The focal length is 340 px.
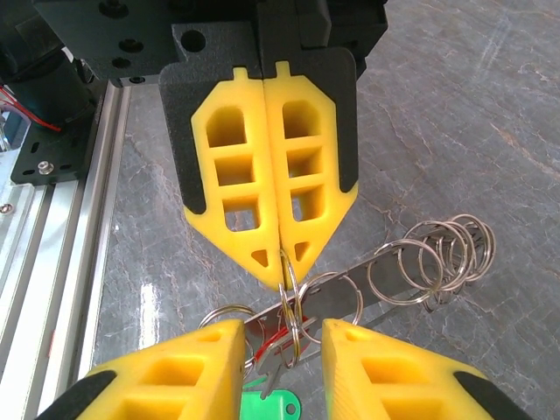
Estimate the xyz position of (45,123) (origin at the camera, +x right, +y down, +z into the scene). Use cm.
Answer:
(-24.4, -8.5, 34.7)

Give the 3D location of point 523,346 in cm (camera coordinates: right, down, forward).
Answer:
(16.4, 9.5, 23.1)

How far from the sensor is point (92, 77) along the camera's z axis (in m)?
0.403

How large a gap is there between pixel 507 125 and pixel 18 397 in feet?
1.578

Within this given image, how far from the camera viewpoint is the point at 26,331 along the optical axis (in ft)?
0.827

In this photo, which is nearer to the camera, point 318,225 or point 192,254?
point 318,225

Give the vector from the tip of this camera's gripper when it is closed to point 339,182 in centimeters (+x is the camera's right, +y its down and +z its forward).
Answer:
(1.6, -4.3, 1.0)

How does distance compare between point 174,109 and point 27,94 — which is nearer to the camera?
point 174,109

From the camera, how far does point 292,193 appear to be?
104 millimetres

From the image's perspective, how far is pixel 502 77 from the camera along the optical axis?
1.324 ft

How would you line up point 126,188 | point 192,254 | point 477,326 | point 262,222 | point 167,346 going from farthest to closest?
point 126,188 → point 192,254 → point 477,326 → point 262,222 → point 167,346

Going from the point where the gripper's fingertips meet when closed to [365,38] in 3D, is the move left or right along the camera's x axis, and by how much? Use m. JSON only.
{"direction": "right", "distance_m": 0.029}

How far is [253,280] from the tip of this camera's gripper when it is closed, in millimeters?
176

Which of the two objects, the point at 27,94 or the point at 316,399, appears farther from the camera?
the point at 27,94

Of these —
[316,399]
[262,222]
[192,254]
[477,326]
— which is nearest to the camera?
[262,222]

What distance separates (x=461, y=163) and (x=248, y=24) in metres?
0.298

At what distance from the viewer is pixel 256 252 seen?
103mm

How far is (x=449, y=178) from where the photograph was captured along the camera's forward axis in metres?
0.317

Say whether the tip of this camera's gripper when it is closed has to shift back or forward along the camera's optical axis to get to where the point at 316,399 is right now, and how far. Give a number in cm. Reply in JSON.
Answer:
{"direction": "forward", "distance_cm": 12.4}

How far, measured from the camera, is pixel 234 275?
0.885 ft

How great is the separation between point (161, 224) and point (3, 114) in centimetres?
25.0

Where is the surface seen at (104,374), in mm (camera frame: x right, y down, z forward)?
(-33, 31, 63)

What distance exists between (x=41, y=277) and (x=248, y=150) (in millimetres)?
272

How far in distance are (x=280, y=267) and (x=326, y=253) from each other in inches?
7.08

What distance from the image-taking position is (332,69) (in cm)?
9.5

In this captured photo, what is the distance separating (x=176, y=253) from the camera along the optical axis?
283mm

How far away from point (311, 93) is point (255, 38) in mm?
21
